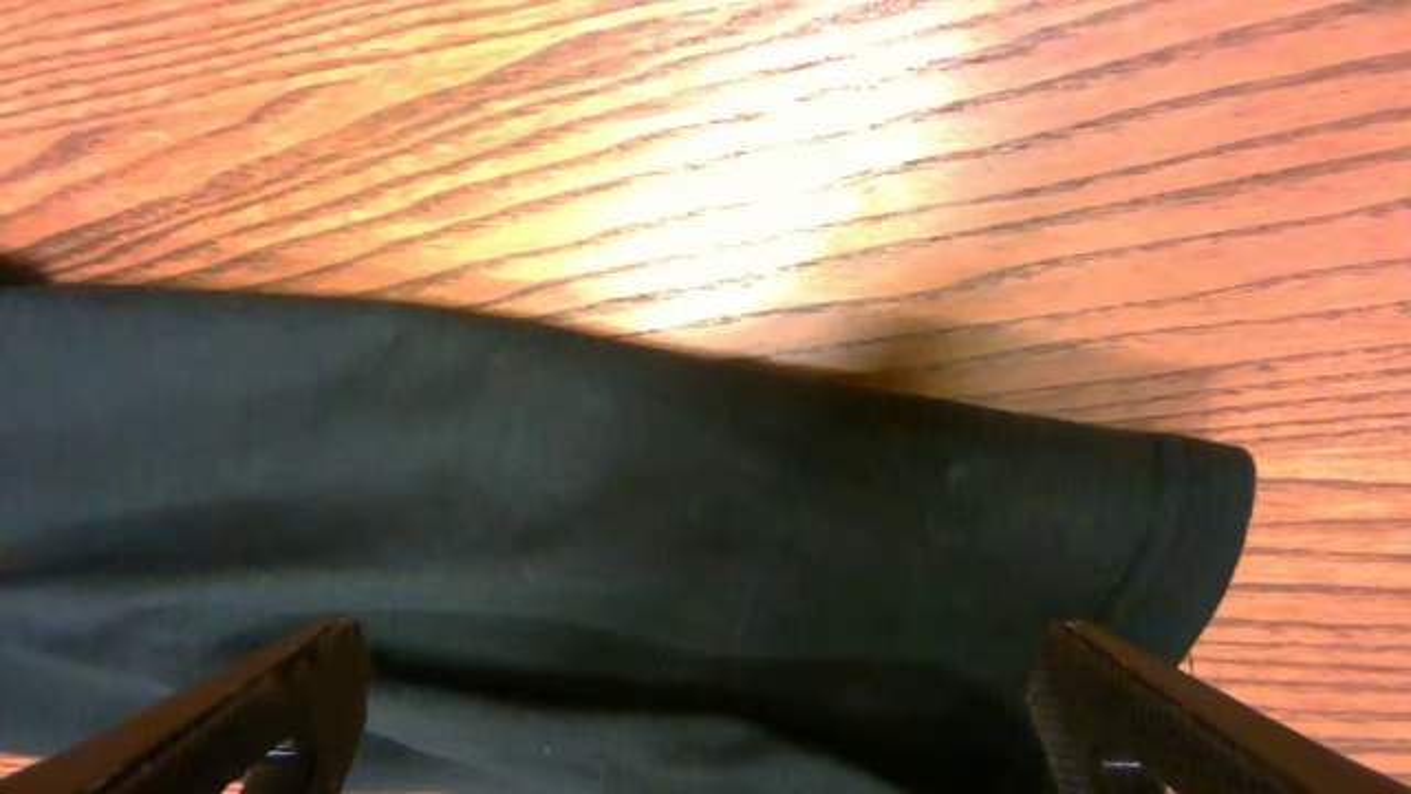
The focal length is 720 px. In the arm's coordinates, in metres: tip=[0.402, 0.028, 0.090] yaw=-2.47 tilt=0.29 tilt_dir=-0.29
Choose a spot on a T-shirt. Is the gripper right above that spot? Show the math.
T-shirt: at (660, 486)
Going straight down, the gripper lands at: (758, 469)
Offset right in the picture ~ -0.026 m
Offset up in the picture ~ -0.006 m
Picture right, in the arm's axes = (cos(yaw), sin(yaw)) = (cos(-2.47), sin(-2.47)) = (-0.783, -0.622)
Picture up, in the arm's axes = (-sin(yaw), cos(yaw)) = (0.622, -0.783)
Move = offset right * picture right + offset up * picture up = -0.026 * (-0.783, -0.622) + (-0.006) * (0.622, -0.783) = (0.017, 0.021) m
Goal = tip + move = (0.402, 0.028) + (0.017, 0.021) = (0.419, 0.049) m
Distance to move = sqrt(0.017**2 + 0.021**2) = 0.027 m
Lined up (within 0.02 m)? 0.027 >= 0.02, so no
